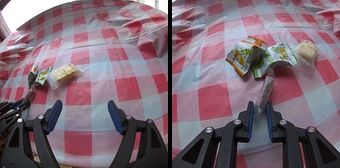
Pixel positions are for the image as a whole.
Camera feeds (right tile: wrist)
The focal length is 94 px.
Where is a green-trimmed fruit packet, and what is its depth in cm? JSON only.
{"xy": [276, 58], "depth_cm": 13.9}
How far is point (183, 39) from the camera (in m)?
0.20
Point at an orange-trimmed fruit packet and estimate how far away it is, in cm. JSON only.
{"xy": [245, 55], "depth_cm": 13.9}
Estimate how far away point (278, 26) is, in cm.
22.9
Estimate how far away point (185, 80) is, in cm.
14.5
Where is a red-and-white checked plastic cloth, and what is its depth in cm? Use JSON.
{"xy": [212, 96], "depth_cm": 13.3}
